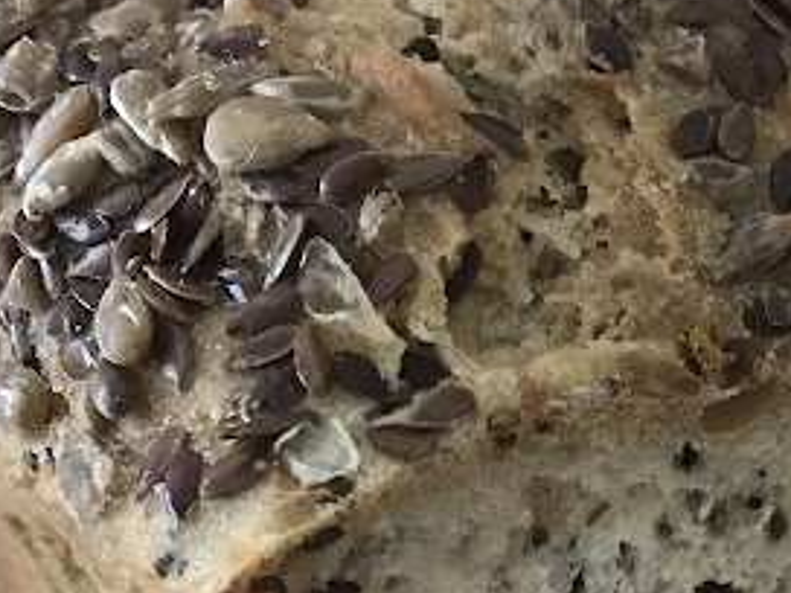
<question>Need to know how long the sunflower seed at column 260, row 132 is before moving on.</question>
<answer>1.1 cm</answer>
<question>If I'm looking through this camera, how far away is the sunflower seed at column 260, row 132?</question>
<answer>25.7 cm</answer>
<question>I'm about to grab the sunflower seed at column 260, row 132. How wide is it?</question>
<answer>0.6 cm</answer>
